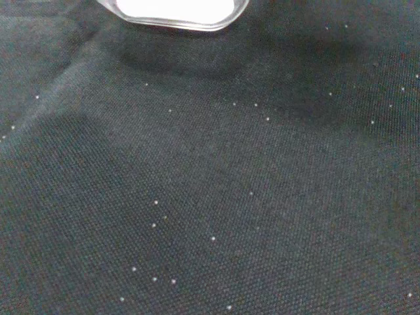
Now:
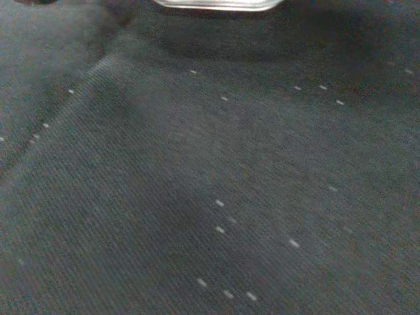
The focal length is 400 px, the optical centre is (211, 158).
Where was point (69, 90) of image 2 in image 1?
[36, 95]
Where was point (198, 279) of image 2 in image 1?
[128, 266]
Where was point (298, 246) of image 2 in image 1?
[216, 239]
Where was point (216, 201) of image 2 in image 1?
[151, 200]
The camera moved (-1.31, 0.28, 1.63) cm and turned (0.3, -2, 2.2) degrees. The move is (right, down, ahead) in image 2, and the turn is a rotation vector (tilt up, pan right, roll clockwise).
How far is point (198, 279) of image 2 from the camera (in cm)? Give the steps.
Same point in image 1: (128, 266)
Lens distortion: small
Corrected for the turn = (128, 266) rotated by (-0.3, 2, -2.2) degrees = (147, 270)
Disparity in x = 147 - 198 = -51 px
Pixels from centre = 147 - 211 = -64 px
Depth = (focal length * move right - pixels from centre * move ahead) / disparity = (400 * (-1.31) - (-64) * 1.63) / (-51) = (-524 - (-104.32)) / (-51) = -419.68 / (-51) = 8.2 cm
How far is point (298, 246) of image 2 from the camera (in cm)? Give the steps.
Same point in image 1: (216, 239)
Lens distortion: small
Corrected for the turn = (216, 239) rotated by (-0.3, 2, -2.2) degrees = (233, 241)
Disparity in x = 233 - 298 = -65 px
Pixels from centre = 233 - 211 = 22 px
Depth = (focal length * move right - pixels from centre * move ahead) / disparity = (400 * (-1.31) - 22 * 1.63) / (-65) = (-524 - 35.86) / (-65) = -559.86 / (-65) = 8.6 cm
